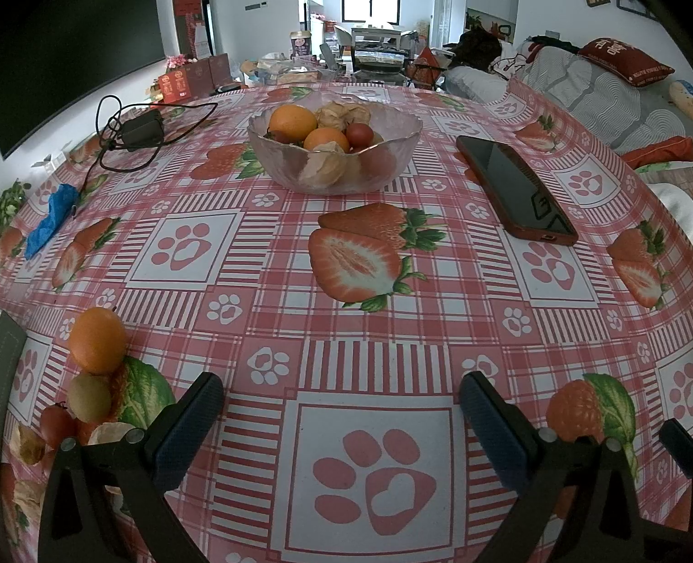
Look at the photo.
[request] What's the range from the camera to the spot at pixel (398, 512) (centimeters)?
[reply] Around 8cm
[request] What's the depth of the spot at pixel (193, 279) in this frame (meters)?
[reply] Around 0.14m
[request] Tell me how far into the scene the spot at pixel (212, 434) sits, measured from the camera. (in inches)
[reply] Around 4in
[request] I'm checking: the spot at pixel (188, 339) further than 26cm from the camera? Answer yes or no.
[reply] No
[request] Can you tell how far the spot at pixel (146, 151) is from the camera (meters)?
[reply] Around 0.29m
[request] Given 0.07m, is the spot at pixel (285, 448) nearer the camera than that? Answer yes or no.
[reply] No
